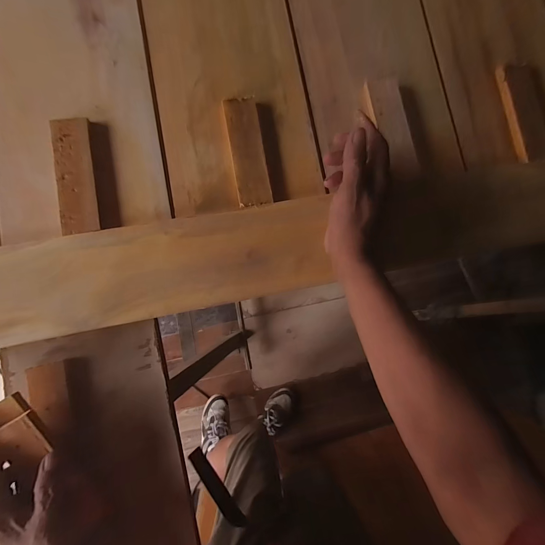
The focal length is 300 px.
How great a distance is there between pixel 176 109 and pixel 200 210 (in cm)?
14.3

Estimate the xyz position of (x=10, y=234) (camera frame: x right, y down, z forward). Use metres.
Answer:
(-0.323, -0.047, 0.373)

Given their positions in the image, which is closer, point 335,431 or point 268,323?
point 335,431

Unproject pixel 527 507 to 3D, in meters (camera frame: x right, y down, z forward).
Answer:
(0.201, 0.185, 0.238)

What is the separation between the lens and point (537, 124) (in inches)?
17.38

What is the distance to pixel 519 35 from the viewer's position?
0.465m

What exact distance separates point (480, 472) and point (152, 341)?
14.81 inches

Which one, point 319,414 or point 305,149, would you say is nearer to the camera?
point 305,149

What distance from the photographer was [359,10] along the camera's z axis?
45.1 cm

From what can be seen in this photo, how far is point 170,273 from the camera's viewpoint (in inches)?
14.56

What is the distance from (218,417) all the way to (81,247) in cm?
96.4

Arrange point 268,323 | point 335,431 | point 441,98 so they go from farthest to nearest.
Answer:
point 268,323, point 335,431, point 441,98

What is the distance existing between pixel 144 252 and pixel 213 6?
0.372 metres

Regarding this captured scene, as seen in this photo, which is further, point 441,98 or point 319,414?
point 319,414

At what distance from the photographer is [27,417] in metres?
0.326

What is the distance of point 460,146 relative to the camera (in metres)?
0.442

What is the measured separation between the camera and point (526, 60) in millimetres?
459

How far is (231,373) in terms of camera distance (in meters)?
1.239

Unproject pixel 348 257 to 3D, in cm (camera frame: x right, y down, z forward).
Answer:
(8.4, -1.6, 33.4)

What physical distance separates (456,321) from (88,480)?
118.6 centimetres

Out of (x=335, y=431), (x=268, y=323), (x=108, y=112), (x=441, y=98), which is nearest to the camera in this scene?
(x=108, y=112)

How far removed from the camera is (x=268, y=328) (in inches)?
51.13

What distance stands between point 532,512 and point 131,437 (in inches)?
16.16
